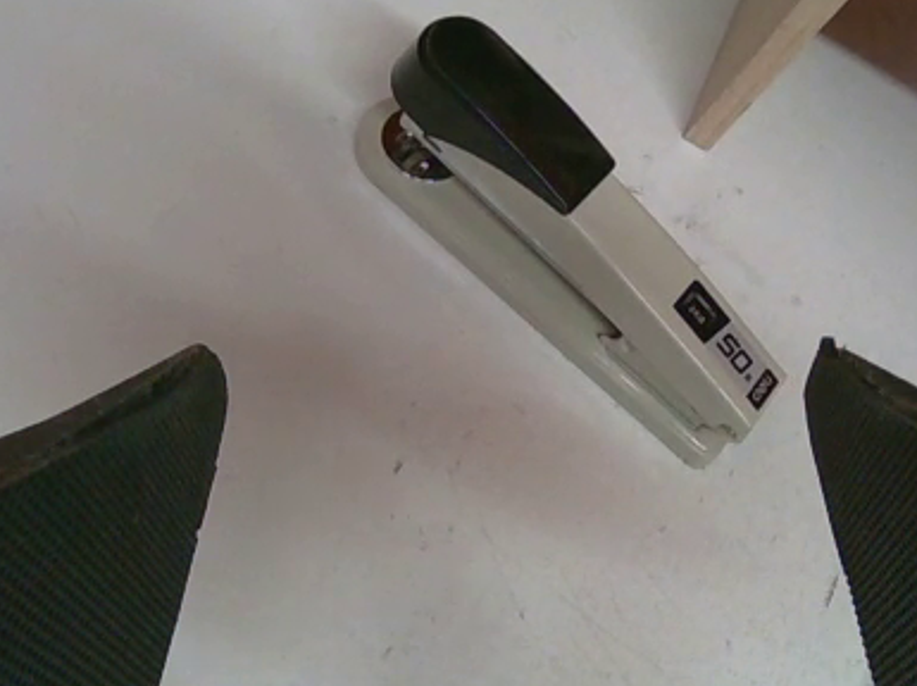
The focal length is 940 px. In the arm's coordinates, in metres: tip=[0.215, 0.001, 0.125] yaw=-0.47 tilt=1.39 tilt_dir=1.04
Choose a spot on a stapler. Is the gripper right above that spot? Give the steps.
Stapler: pixel (479, 148)
Spot straight below the gripper: (370, 526)
Gap right in the picture ≈ 0.013 m
Gap up in the picture ≈ 0.093 m
Picture right, in the arm's axes = (cos(yaw), sin(yaw)) = (cos(-0.47), sin(-0.47)) = (0.892, -0.453)
Picture up, in the arm's axes = (-sin(yaw), cos(yaw)) = (0.453, 0.892)
Move = gap right × picture right + gap up × picture up = 0.013 × (0.892, -0.453) + 0.093 × (0.453, 0.892) = (0.054, 0.077) m
Target = tip + move = (0.215, 0.001) + (0.054, 0.077) = (0.269, 0.078) m
Length of the move = √(0.054² + 0.077²) = 0.094 m
Lined up (within 0.02 m)? 0.094 ≥ 0.02, so no
